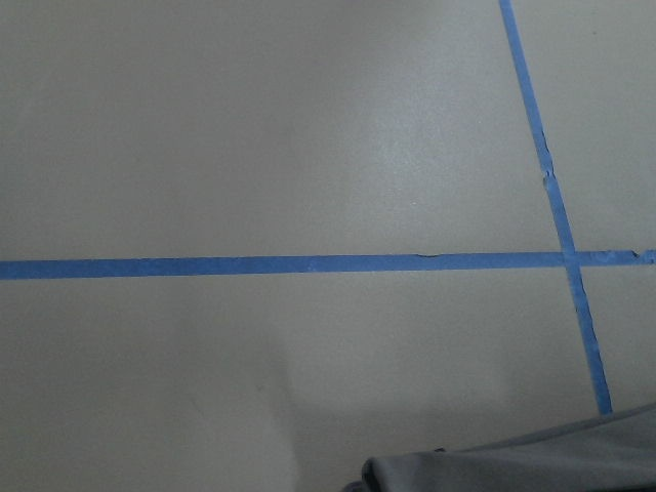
Tell me if the spot at pixel (73,424) is nearer to the camera than 20 inches.
Answer:
Yes.
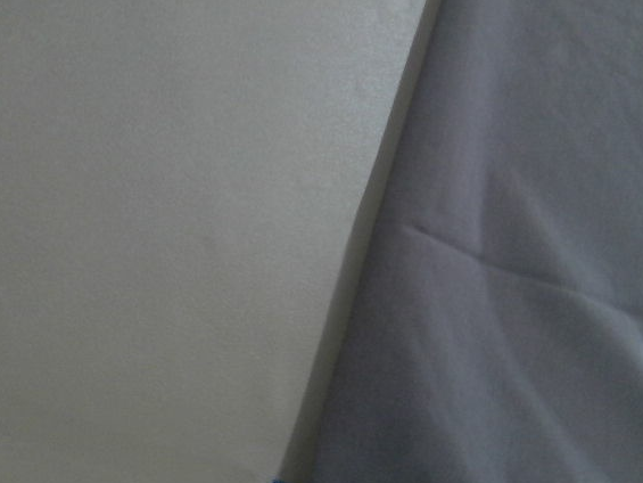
Tell me if the spot at pixel (113,40) is nearer to the camera than 3.3 inches.
Answer:
No.
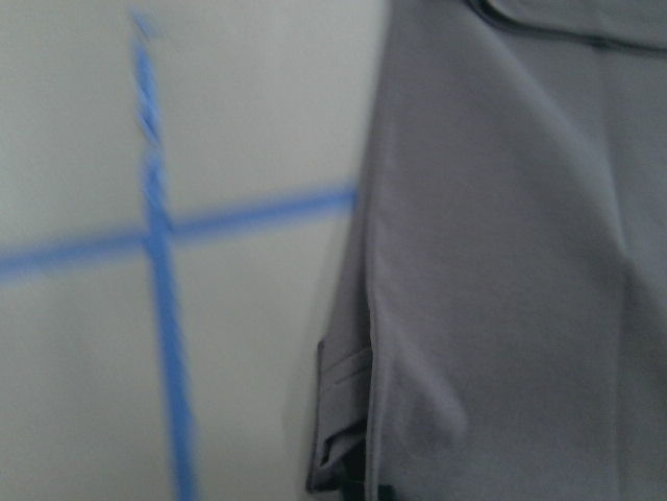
Tell me if the spot at pixel (378,406) is nearer to the camera than 14 inches.
Answer:
Yes.
